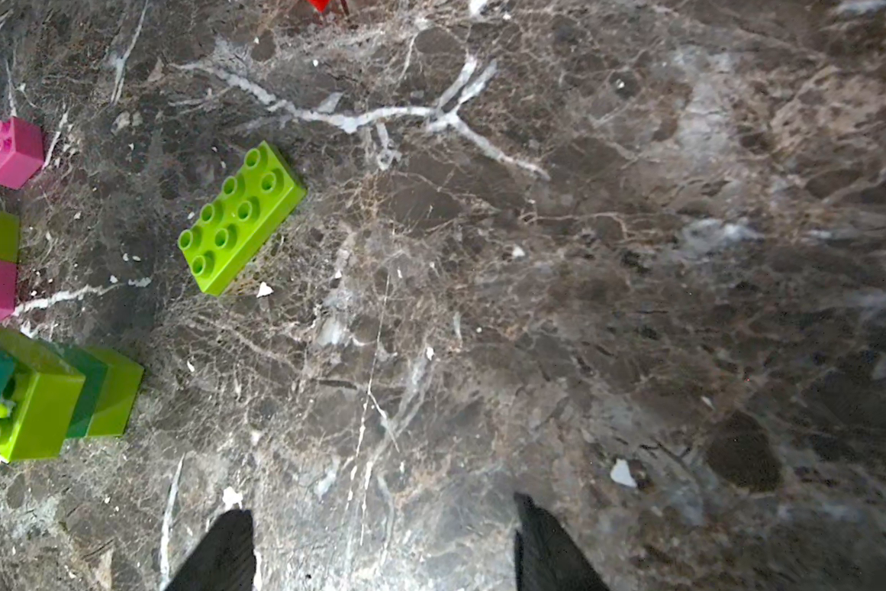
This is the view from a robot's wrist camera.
Query: What is the longest dimension of the green toy block at (260, 195) in mm?
Result: 63
Query: Looking at this photo, what's the depth of the green toy block at (260, 195) in mm?
Result: 230
Query: i need the depth for the small pink brick at (11, 147)
Give it in mm.
Result: 336
